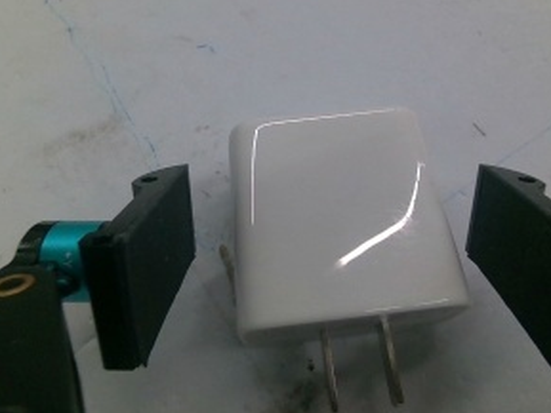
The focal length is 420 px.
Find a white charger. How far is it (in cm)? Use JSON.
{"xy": [349, 267], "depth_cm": 8.8}
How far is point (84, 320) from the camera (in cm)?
9.1
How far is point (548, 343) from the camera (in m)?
0.072
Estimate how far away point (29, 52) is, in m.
0.148
